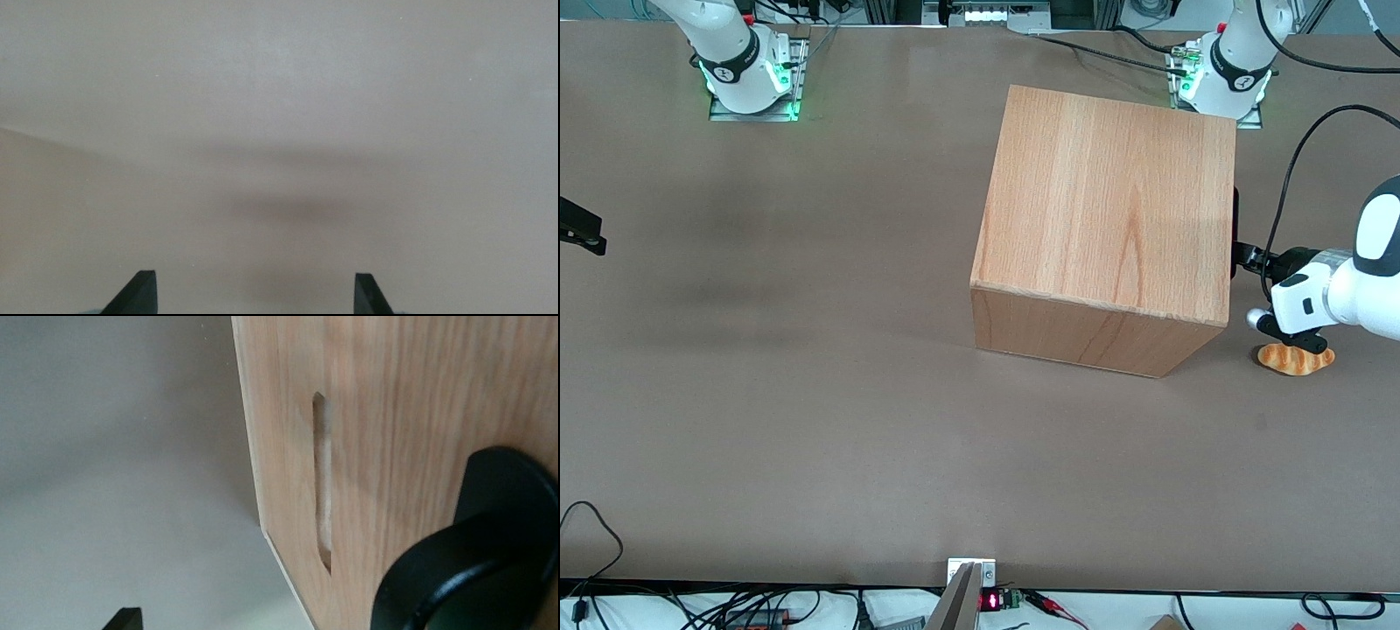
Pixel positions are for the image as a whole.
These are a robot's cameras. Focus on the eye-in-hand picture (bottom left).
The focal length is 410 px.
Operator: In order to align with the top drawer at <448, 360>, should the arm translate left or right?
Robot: It's right for the top drawer at <448, 360>.
